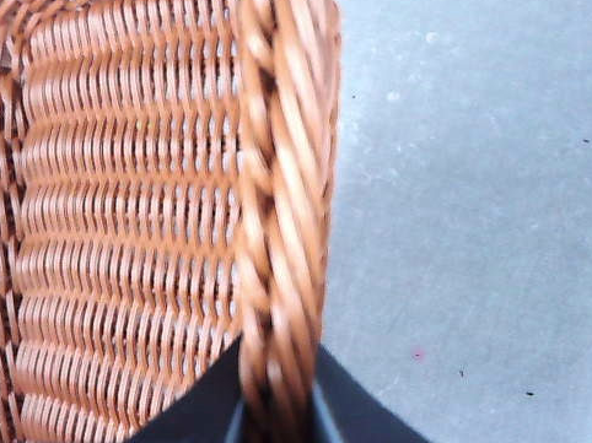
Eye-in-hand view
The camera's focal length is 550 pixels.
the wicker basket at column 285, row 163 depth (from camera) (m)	0.088
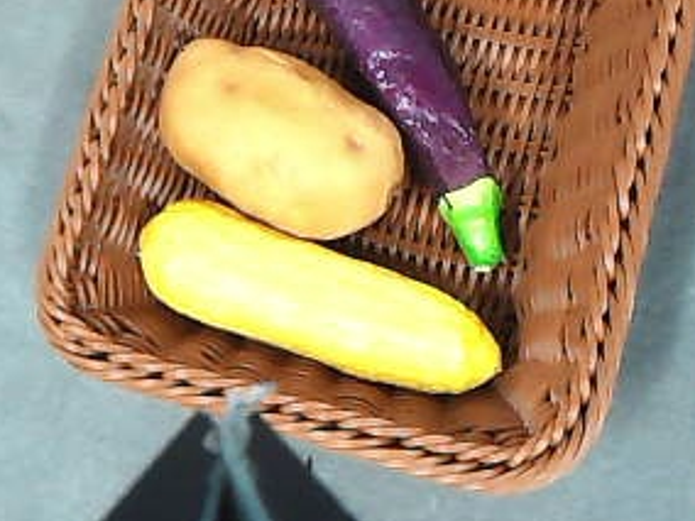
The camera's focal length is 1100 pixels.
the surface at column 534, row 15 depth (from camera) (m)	0.432
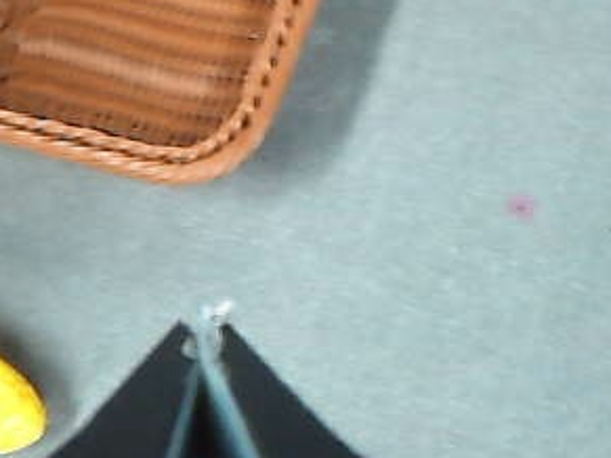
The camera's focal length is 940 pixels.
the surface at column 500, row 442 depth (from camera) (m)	0.365
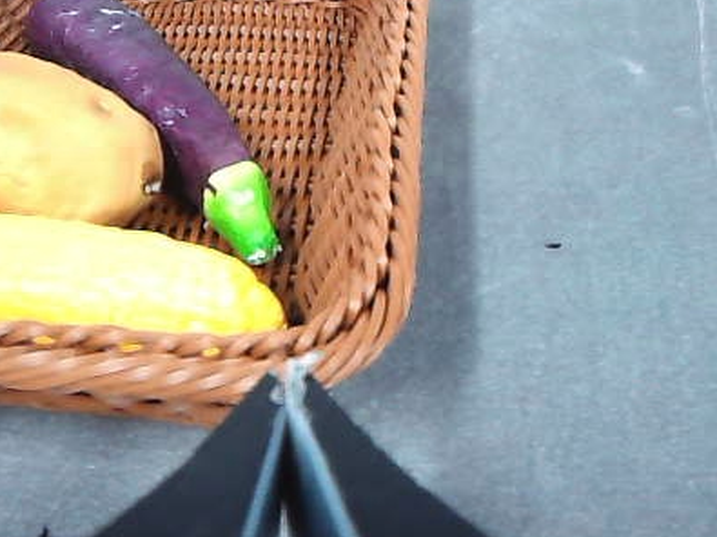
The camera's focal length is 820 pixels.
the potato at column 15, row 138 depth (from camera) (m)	0.230
